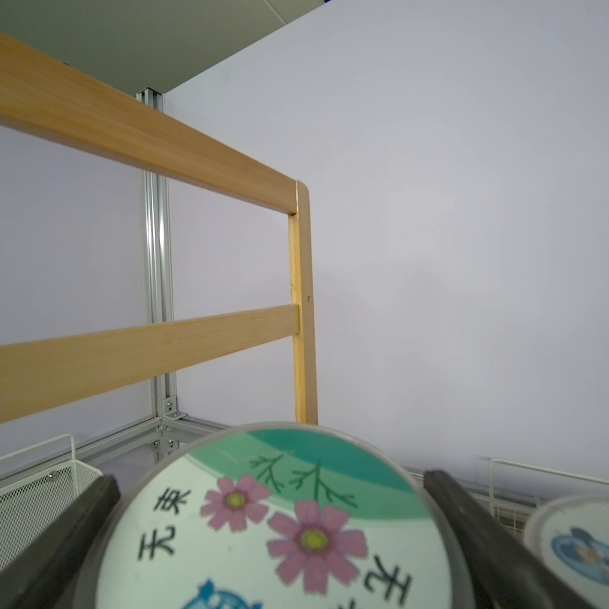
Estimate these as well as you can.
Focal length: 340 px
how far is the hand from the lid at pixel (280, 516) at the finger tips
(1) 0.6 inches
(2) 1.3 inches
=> (1)
